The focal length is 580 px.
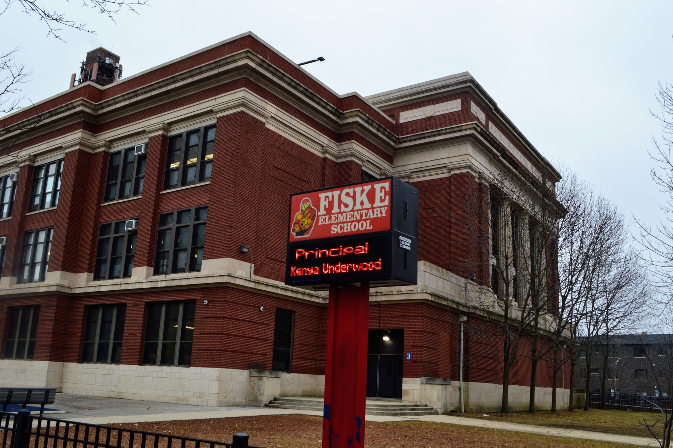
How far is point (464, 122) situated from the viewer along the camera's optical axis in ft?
105

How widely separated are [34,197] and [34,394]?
69.2ft

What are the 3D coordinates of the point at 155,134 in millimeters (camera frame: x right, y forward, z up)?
(-8747, 28076, 4361)

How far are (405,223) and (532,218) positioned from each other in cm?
2242

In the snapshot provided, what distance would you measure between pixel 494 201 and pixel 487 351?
8459 mm

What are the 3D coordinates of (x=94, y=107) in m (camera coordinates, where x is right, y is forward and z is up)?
(-12.63, 30.35, 6.11)

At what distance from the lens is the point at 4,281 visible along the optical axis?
32.5 m

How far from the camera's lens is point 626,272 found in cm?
3617

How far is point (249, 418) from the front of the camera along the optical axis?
1825cm

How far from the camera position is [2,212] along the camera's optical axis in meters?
35.0

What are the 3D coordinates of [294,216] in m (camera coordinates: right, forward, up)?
(-0.72, 10.04, 0.13)

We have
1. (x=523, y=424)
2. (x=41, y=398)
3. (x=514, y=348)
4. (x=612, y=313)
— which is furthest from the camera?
(x=612, y=313)

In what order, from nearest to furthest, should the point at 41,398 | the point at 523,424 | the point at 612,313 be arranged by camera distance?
1. the point at 41,398
2. the point at 523,424
3. the point at 612,313

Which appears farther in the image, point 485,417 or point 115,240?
point 115,240

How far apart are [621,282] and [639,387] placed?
52558mm

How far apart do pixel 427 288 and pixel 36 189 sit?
23124 mm

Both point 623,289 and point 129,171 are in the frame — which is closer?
point 129,171

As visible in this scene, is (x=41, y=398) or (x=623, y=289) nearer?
(x=41, y=398)

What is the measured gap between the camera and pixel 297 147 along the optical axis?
93.2ft

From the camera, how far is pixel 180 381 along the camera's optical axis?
23.4 m

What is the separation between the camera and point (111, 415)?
56.7ft

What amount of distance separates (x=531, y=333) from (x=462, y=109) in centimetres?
1291

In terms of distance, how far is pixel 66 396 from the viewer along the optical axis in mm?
25142
